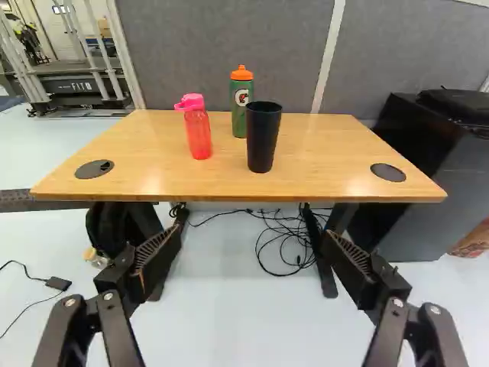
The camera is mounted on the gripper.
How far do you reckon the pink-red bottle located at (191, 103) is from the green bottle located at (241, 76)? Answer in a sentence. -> Going straight from the pink-red bottle located at (191, 103) to the green bottle located at (241, 76) covers 199 millimetres.
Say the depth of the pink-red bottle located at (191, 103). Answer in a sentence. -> From the viewpoint of this photo, the pink-red bottle located at (191, 103) is 459 millimetres away.
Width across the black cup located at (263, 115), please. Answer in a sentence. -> The width of the black cup located at (263, 115) is 74 millimetres.
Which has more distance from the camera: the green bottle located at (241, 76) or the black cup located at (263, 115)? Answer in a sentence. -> Depth comparison of the black cup located at (263, 115) and the green bottle located at (241, 76): the farther is the green bottle.
